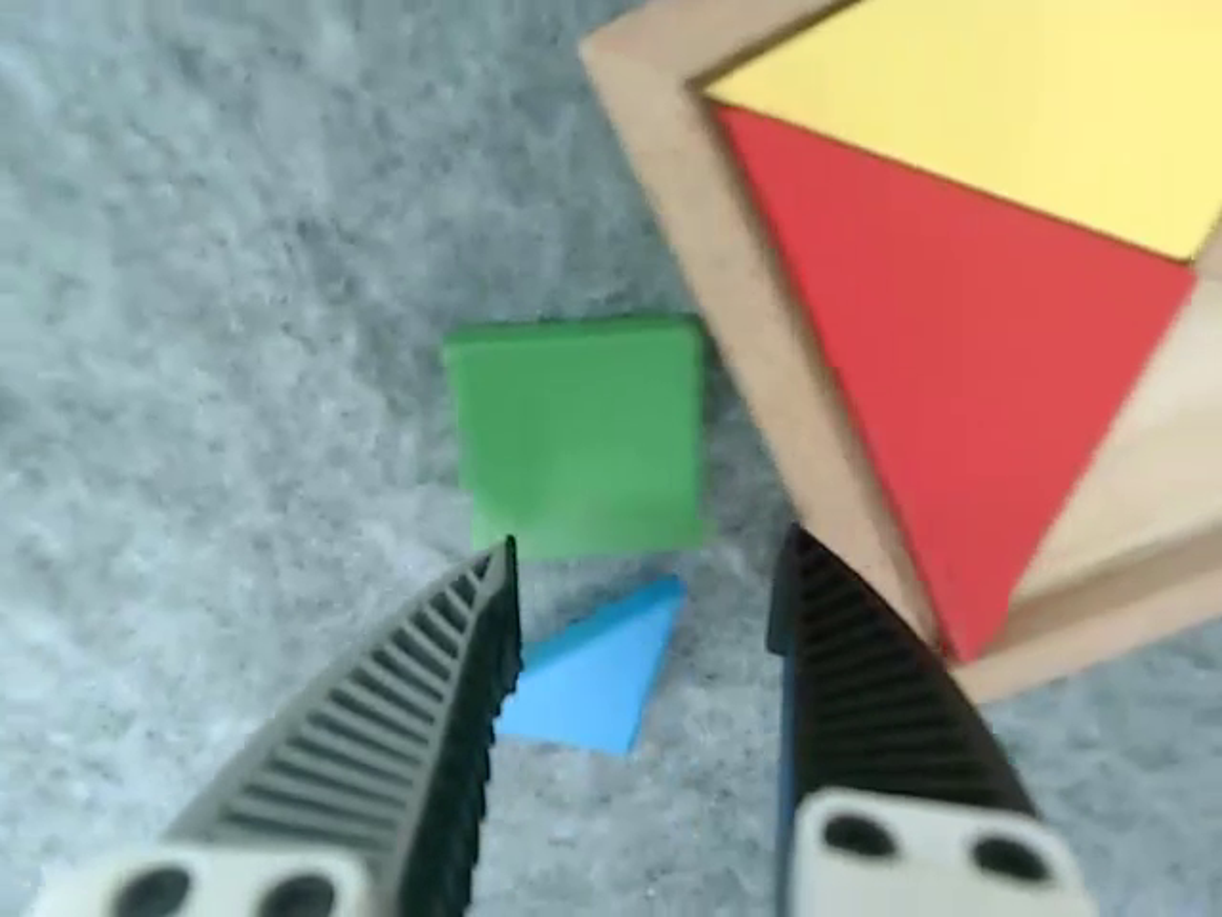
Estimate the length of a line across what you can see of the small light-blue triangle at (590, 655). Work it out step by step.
Actual size ~ 1.9 cm
Edge pixels: (545, 640), (657, 679)
Size in pixels = sqrt((657 - 545)**2 + (679 - 640)**2) = 119 px
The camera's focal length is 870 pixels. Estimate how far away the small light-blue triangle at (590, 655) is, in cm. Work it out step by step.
Distance from the camera = focal length * actual size / size in pixels = 870 * 1.9 / 119 = 13.9 cm
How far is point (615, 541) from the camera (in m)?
0.125
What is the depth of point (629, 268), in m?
0.115
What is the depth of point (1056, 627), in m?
0.137
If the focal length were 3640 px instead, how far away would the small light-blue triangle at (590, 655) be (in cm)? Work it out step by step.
Distance from the camera = focal length * actual size / size in pixels = 3640 * 1.9 / 119 = 58.1 cm
